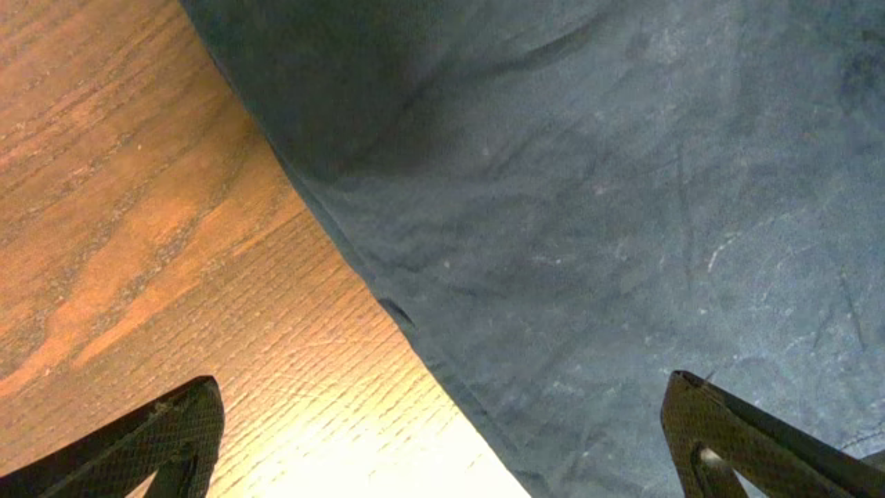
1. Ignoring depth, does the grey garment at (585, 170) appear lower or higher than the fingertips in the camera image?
Higher
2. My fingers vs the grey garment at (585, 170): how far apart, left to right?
0.068 m right
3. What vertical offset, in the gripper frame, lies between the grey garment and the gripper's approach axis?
0.017 m up
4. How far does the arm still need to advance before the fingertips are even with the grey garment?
Approximately 0.134 m
